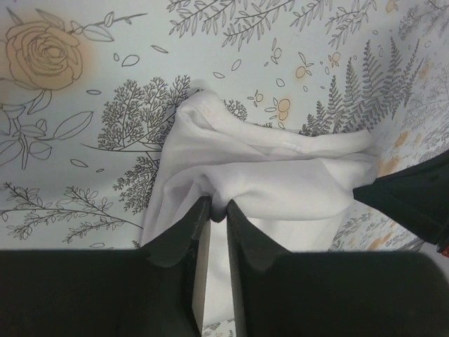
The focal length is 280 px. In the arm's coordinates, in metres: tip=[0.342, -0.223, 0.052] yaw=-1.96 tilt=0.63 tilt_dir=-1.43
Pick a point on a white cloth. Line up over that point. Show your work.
White cloth: at (290, 180)
Where the gripper would land: (215, 203)
Offset right in the picture: about 0.068 m
Offset up in the picture: about -0.015 m (as if seen from straight overhead; perspective puts the point's pixel above the landing spot)
Picture right, in the arm's axes = (cos(yaw), sin(yaw)) = (cos(-1.96), sin(-1.96)) = (-0.379, -0.925)
Picture up, in the arm's axes = (-sin(yaw), cos(yaw)) = (0.925, -0.379)
Move = offset right * picture right + offset up * picture up = 0.068 * (-0.379, -0.925) + (-0.015) * (0.925, -0.379) = (-0.040, -0.057) m
Target = tip + move = (0.342, -0.223) + (-0.040, -0.057) = (0.302, -0.280) m
Length of the move = sqrt((-0.040)^2 + (-0.057)^2) = 0.070 m
Lined up to begin with (within 0.02 m)? 0.070 >= 0.02, so no
